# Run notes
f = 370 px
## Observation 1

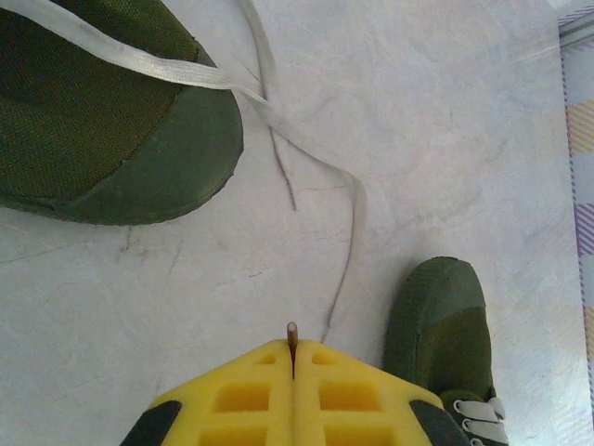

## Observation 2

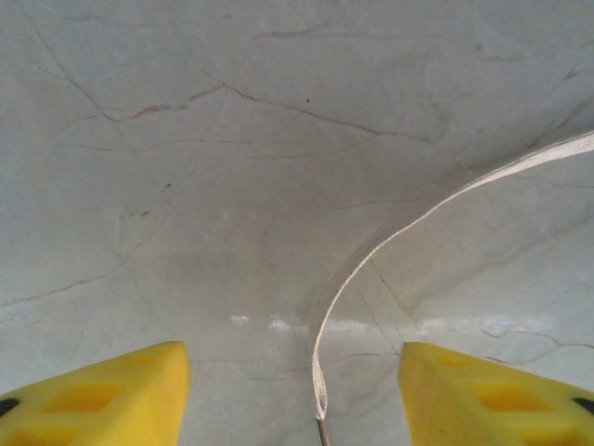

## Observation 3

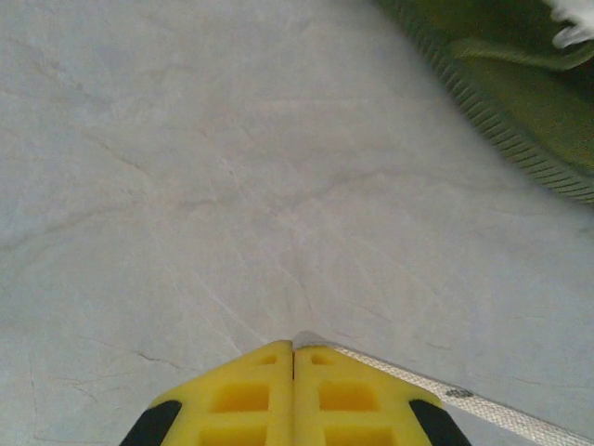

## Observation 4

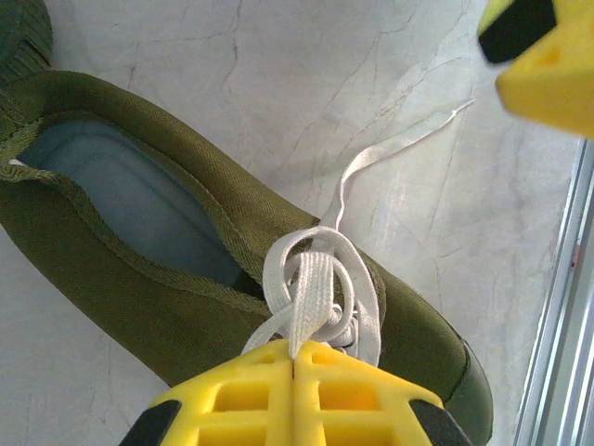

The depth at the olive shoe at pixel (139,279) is 134 mm.
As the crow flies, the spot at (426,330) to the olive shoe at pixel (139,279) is 126 mm.
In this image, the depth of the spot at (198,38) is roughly 192 mm.
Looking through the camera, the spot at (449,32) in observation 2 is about 94 mm away.
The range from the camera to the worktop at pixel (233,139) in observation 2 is 104 mm.
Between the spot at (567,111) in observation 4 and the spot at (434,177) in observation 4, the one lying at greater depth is the spot at (434,177) in observation 4.
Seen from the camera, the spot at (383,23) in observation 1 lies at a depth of 294 mm.
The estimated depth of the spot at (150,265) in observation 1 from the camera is 169 mm.
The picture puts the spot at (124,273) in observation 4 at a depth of 134 mm.
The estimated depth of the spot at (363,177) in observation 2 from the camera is 104 mm.
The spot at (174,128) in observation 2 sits 105 mm from the camera.
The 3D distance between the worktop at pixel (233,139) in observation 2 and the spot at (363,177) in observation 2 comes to 39 mm.
